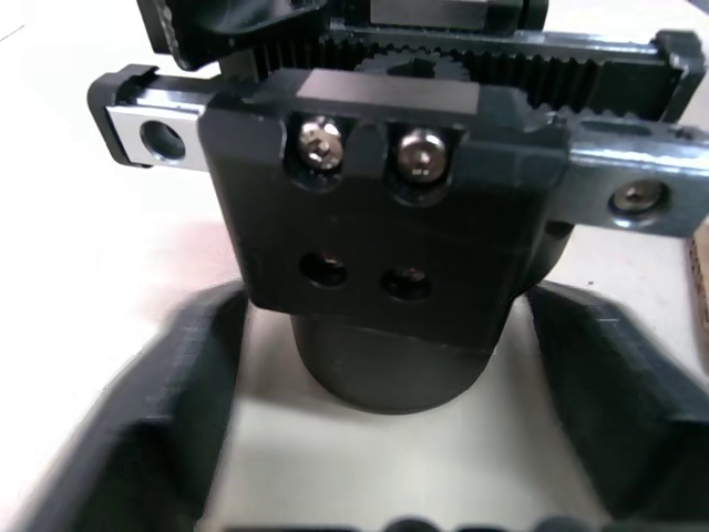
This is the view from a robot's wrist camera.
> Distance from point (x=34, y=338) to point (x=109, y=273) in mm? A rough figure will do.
About 23 millimetres.
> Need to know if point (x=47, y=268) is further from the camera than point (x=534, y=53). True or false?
True.
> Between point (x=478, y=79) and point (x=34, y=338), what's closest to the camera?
Point (x=478, y=79).
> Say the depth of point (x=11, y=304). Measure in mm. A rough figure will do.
About 109 millimetres.
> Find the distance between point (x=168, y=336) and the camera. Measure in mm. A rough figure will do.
About 71 millimetres.
